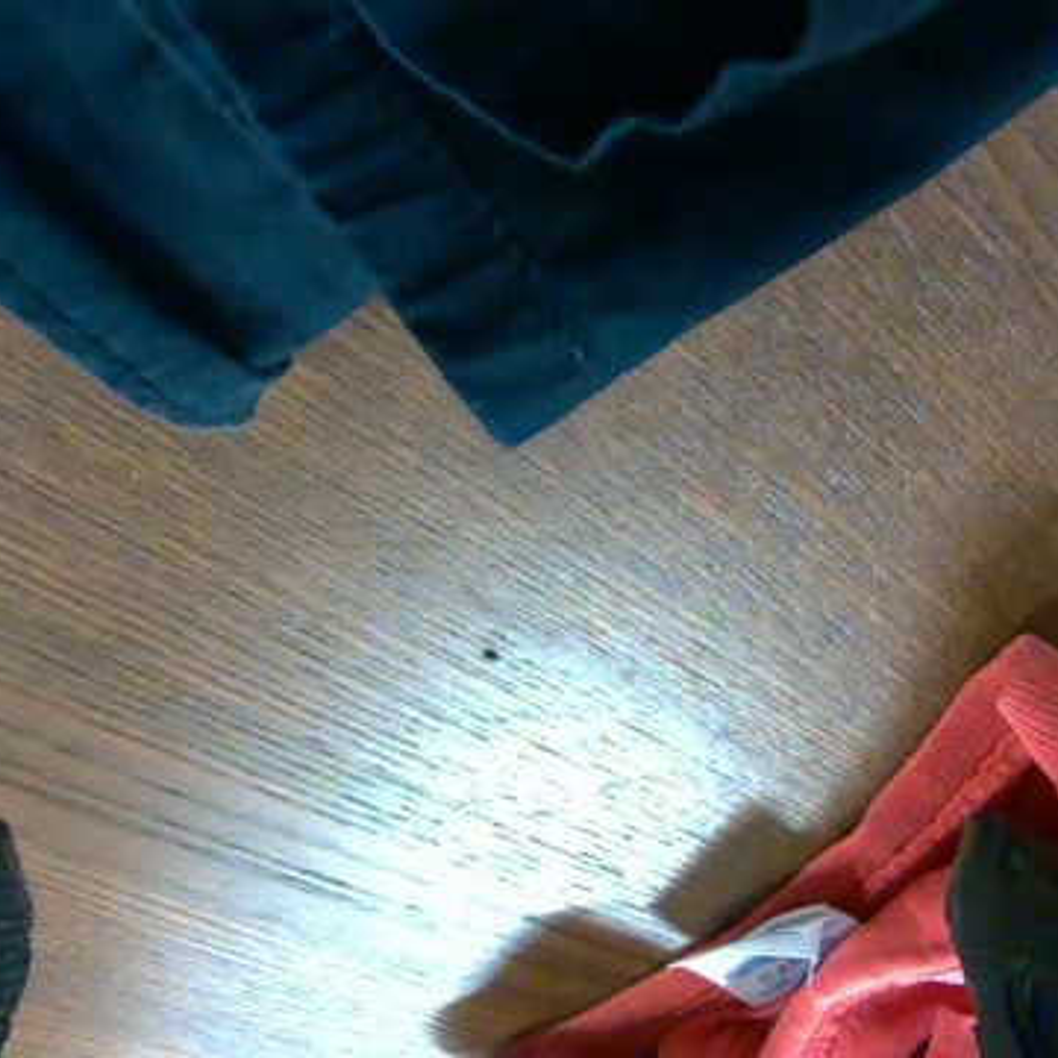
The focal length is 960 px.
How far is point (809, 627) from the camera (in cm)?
17.0
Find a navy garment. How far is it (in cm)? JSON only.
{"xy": [195, 166], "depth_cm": 9.0}
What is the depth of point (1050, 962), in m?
0.079
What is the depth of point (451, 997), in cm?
20.9
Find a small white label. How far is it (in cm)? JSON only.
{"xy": [765, 965], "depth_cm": 20.3}
